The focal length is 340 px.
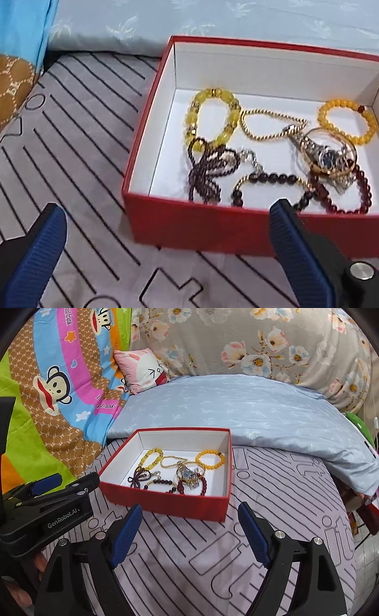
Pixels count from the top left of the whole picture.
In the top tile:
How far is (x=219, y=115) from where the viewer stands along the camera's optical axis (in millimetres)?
323

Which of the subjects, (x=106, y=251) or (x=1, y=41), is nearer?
(x=106, y=251)

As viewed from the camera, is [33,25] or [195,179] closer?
[195,179]

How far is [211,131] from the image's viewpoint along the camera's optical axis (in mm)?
309

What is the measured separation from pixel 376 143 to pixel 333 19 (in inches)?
7.65

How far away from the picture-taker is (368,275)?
72 millimetres

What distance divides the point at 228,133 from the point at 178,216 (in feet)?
0.420

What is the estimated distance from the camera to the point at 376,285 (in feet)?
0.225

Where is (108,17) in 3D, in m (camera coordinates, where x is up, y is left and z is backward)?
(0.167, 0.099, -0.381)

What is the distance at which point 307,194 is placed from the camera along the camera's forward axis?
0.258 meters

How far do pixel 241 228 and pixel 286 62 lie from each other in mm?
186

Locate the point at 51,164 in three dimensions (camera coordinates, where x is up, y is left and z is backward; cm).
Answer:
(-1.2, 12.0, -27.9)

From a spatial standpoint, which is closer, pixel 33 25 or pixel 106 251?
pixel 106 251

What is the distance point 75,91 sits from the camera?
34.6 centimetres

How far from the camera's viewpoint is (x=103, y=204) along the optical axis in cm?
25.7

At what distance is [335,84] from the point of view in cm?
32.1

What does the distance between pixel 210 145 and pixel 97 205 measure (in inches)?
4.21
